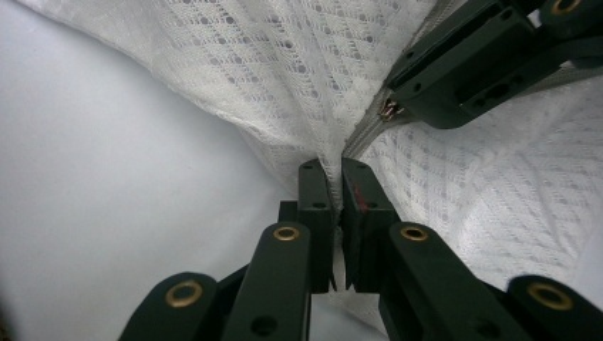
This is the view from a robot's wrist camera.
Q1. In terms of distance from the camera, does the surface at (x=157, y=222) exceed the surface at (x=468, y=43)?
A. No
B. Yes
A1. B

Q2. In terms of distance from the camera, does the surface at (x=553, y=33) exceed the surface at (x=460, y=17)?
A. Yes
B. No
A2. B

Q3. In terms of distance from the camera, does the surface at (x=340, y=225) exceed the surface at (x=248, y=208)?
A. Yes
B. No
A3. B

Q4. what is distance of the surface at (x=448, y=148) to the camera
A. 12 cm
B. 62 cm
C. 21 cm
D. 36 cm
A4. A

